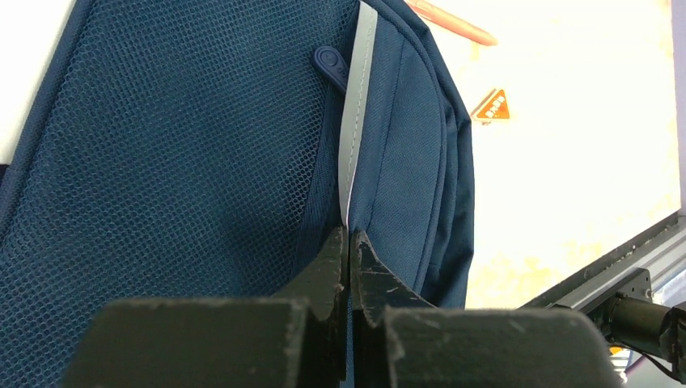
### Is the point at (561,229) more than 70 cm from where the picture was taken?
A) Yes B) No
B)

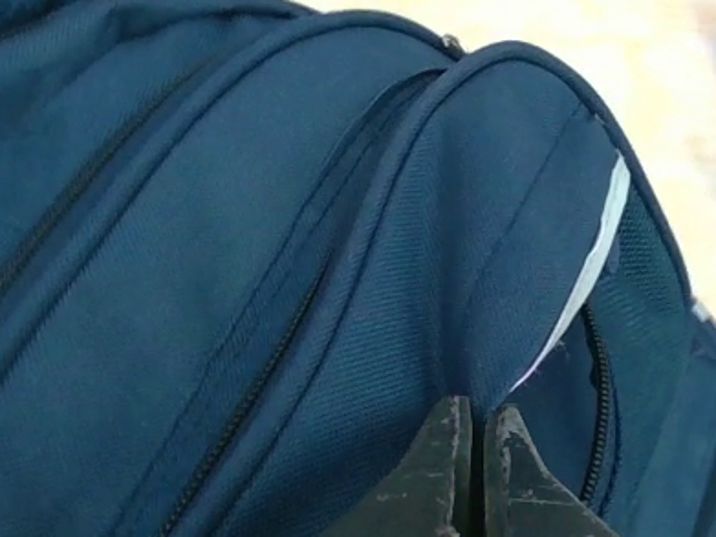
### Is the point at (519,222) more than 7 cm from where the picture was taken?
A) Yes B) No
A)

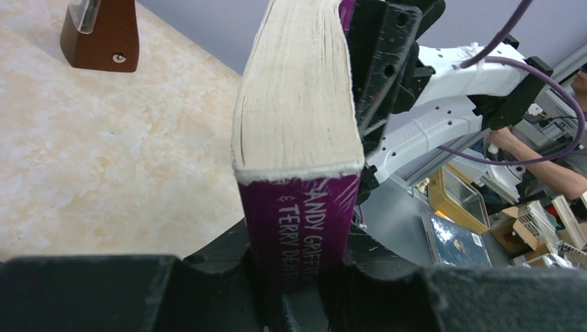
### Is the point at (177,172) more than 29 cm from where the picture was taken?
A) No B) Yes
B)

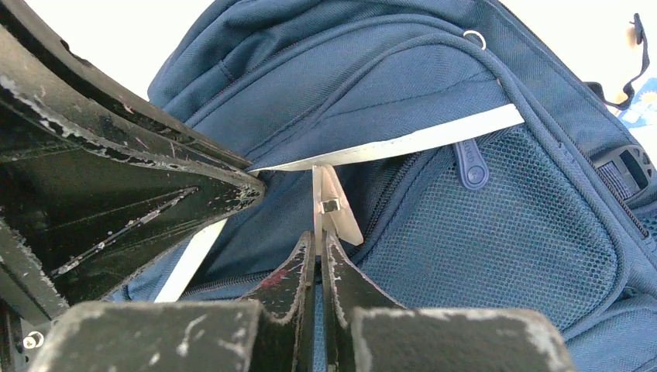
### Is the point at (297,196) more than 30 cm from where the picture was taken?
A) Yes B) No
B)

